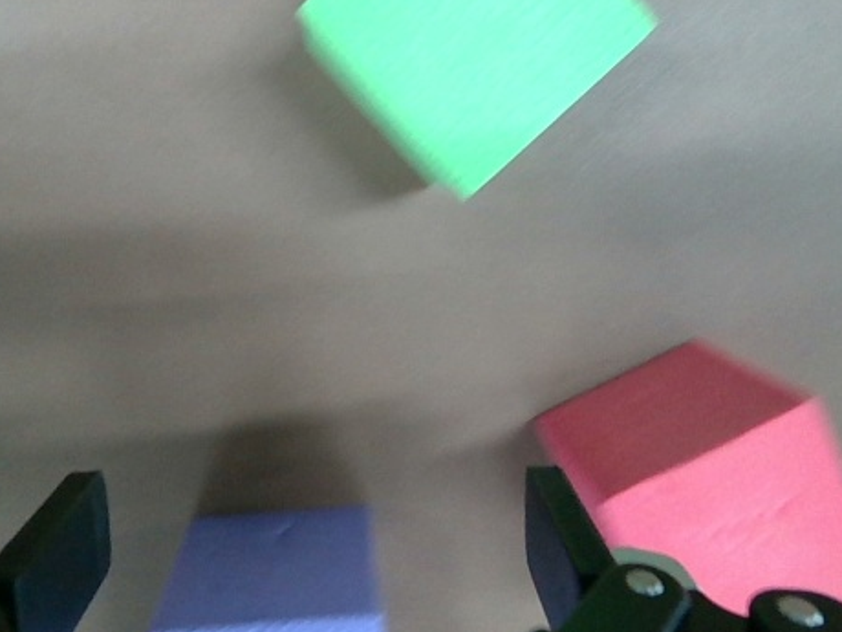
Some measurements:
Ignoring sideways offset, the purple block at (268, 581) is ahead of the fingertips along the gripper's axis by three centimetres.
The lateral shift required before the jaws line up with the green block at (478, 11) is four centimetres right.
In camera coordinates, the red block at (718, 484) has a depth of eighteen centimetres.
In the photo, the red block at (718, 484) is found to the right of the gripper.
